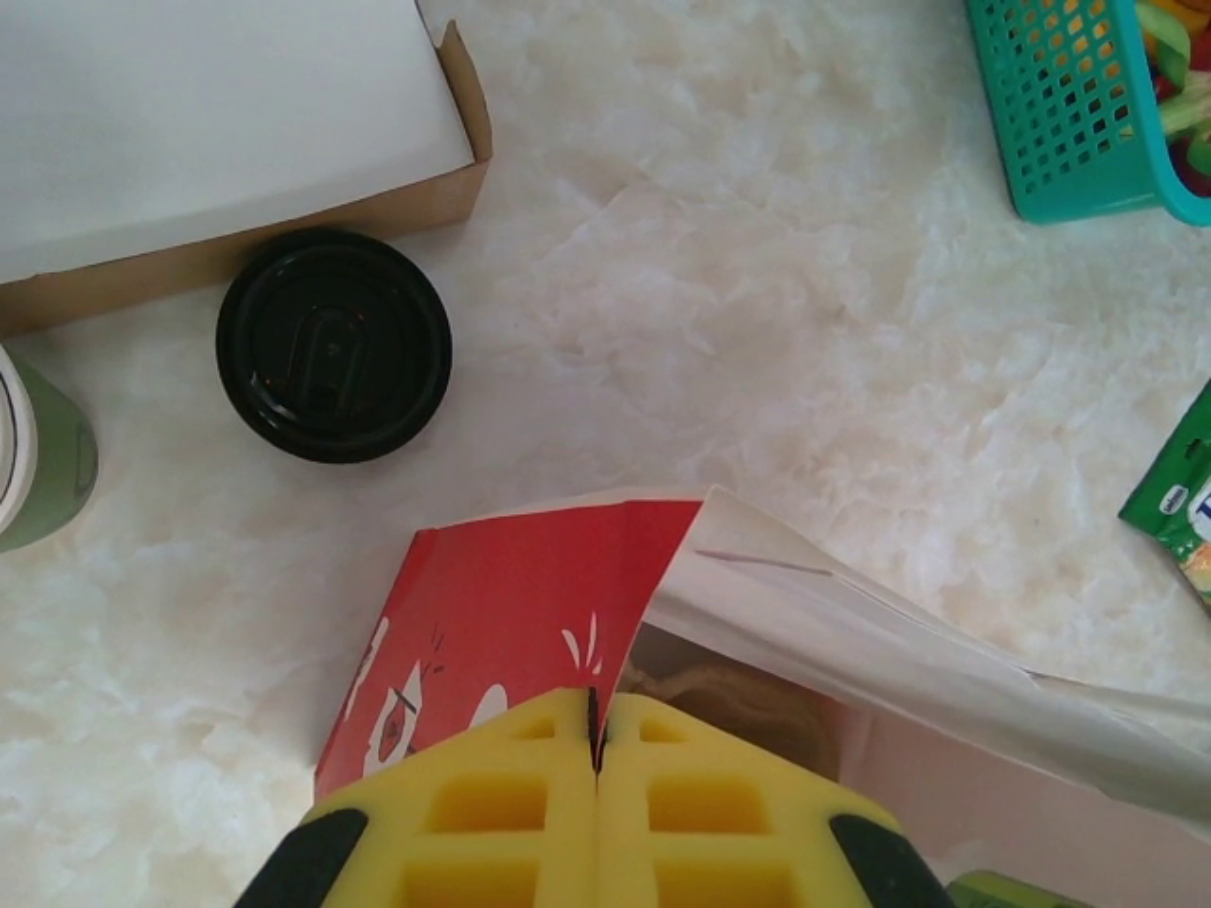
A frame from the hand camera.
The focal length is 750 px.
Camera-to-cardboard box @ (x=44, y=301) range, in inches? A rough figure will do. 10
width of the black lid, in inches? A rough figure will do. 3
Find the distance between the black lid and the camera. Measure in inches. A rough figure will do. 12
